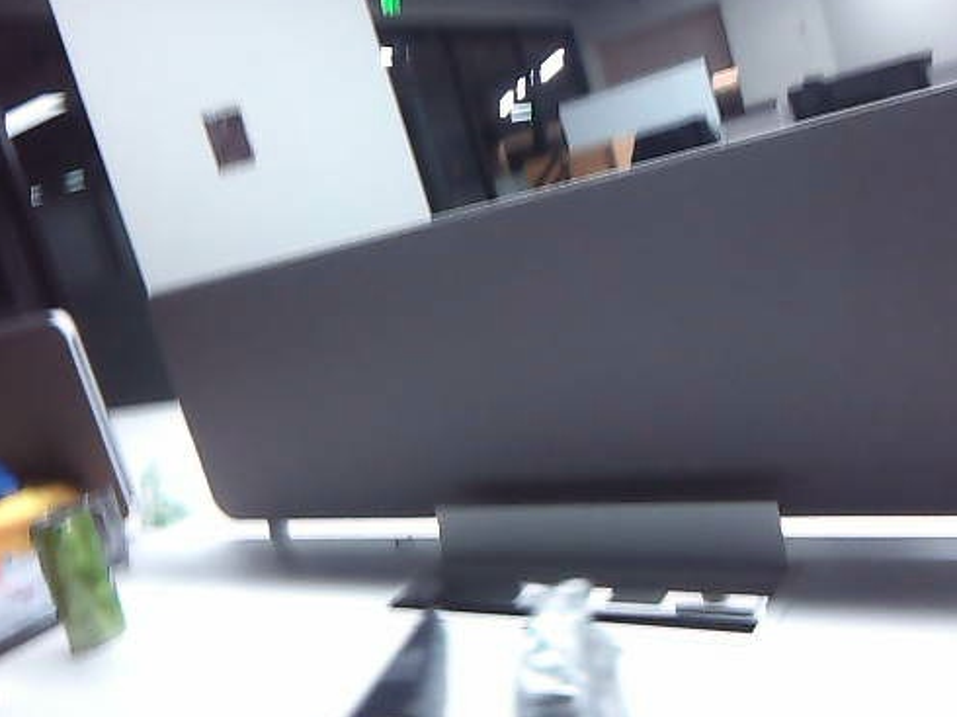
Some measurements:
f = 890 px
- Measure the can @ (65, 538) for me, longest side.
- 14.6 cm
